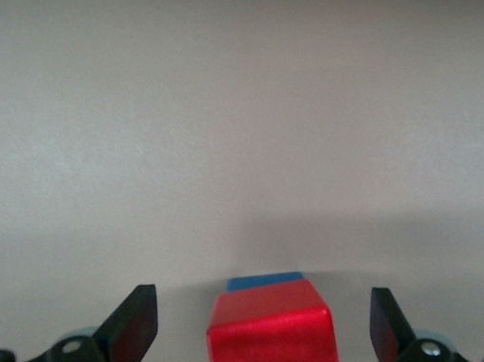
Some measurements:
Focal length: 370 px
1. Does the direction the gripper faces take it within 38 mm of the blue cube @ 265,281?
yes
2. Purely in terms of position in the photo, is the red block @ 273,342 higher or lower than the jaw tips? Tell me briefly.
The red block @ 273,342 is lower in the photo.
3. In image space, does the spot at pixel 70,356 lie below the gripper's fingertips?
Yes.
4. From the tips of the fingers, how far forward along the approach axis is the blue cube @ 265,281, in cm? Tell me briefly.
Along the tool axis, the blue cube @ 265,281 sits beyond the tool tip by 5.7 cm.
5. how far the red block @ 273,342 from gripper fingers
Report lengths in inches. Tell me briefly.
The red block @ 273,342 lies roughly 0.9 in from the fingertips.
